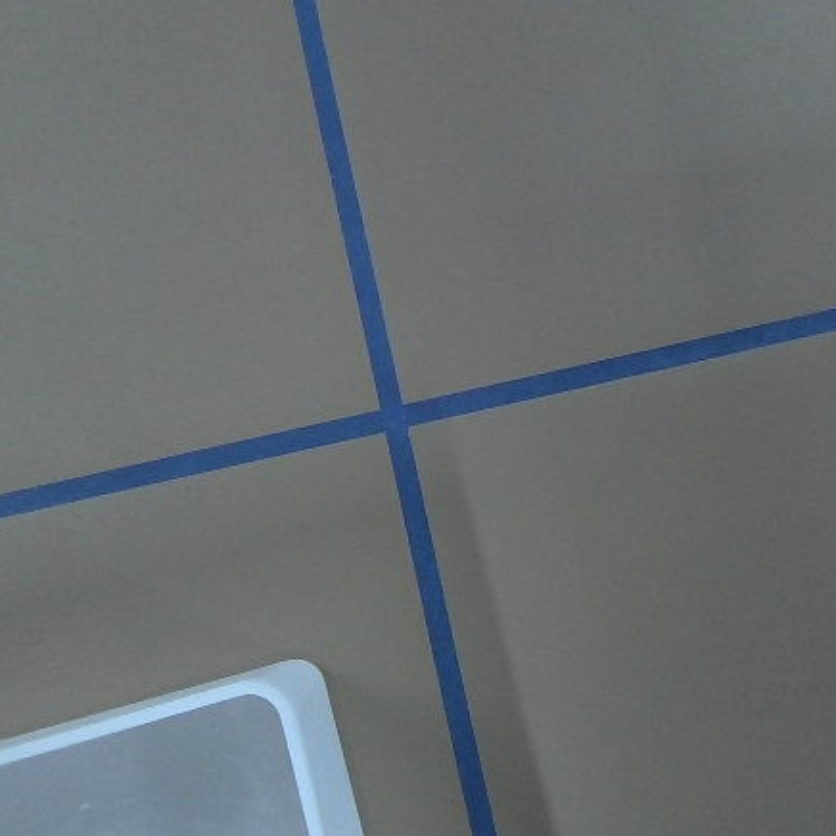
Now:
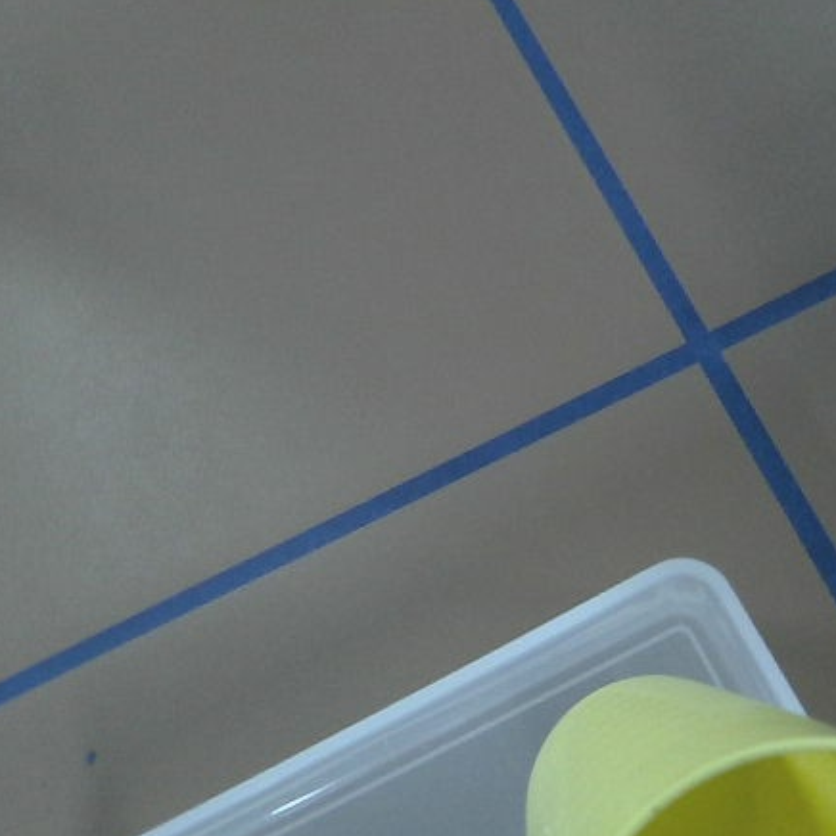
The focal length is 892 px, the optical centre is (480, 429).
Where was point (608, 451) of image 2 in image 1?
[278, 496]
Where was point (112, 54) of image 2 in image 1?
out of view
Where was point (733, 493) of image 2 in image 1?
[381, 565]
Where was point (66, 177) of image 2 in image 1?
out of view
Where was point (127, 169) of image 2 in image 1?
out of view
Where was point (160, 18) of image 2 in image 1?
out of view
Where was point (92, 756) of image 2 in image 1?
out of view
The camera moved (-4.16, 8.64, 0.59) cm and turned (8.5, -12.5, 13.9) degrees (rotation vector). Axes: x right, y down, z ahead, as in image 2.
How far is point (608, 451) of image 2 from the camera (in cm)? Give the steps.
Match in image 1: (278, 496)
Lens distortion: small
With the camera's turn undone = (278, 496) rotated by (-8.5, 12.5, -13.9) degrees = (510, 651)
Parallax in y = 651 - 451 = 200 px
Pixels from centre = 651 - 429 = 222 px
Depth = (focal length * move down - pixels from centre * move ahead) / parallax = (892 * 8.64 - 222 * 0.59) / 200 = (7706.88 - 130.98) / 200 = 7575.9 / 200 = 37.9 cm
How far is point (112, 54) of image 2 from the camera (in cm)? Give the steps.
Match in image 1: out of view, so can't triangulate
Estimated depth ≈ 49.1 cm
